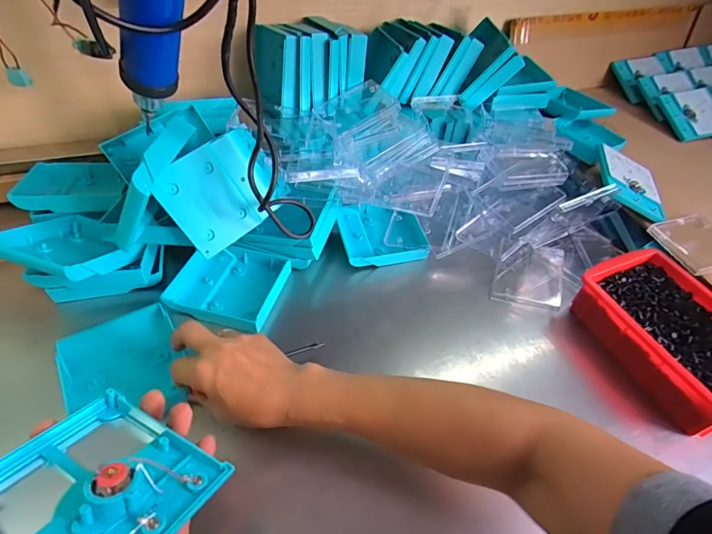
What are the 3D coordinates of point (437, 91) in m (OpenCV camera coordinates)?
(0.125, -0.265, 0.599)

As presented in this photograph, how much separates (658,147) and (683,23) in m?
0.276

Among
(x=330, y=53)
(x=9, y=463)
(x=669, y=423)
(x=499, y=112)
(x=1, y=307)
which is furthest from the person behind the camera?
(x=1, y=307)

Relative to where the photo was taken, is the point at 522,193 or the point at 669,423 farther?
the point at 522,193

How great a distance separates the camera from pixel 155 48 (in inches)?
12.43

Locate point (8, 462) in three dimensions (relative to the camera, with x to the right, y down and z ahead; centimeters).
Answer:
(-21.0, 11.9, 25.7)

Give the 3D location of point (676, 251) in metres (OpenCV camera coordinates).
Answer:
(0.409, -0.019, 0.486)

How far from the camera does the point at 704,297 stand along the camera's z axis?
453mm

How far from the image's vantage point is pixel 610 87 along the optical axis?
0.757 m

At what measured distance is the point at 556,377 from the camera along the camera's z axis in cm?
44.3

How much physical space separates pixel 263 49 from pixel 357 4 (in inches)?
6.84

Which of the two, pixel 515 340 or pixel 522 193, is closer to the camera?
pixel 515 340

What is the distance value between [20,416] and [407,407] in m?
0.371

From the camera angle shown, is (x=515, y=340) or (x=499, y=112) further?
(x=499, y=112)

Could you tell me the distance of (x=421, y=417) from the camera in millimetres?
308

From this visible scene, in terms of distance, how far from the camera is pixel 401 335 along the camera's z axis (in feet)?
1.528

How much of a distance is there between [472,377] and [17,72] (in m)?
0.632

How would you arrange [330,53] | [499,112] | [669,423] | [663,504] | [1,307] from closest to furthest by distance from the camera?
[663,504], [669,423], [330,53], [499,112], [1,307]

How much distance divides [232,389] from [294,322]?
0.495 ft

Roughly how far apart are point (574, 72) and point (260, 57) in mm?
654

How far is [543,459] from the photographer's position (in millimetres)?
267

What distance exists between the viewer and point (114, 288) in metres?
0.477

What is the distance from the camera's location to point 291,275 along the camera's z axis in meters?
0.521
